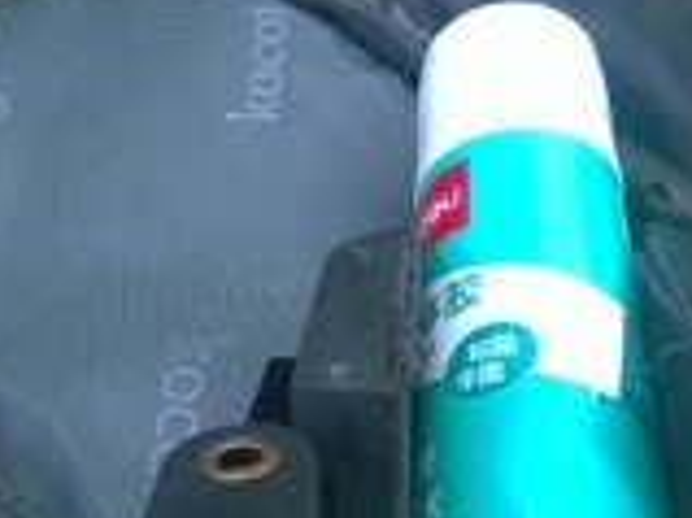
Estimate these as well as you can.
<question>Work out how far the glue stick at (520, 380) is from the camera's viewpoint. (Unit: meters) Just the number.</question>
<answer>0.084</answer>
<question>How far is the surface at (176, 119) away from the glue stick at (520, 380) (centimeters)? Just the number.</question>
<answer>9.1</answer>
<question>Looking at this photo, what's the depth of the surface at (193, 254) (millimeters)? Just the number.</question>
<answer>144</answer>
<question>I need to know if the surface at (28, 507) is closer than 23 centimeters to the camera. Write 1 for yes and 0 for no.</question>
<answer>1</answer>
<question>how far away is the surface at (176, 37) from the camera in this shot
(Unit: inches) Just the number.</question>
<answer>6.5</answer>
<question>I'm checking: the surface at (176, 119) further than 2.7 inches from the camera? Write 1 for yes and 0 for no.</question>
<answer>1</answer>
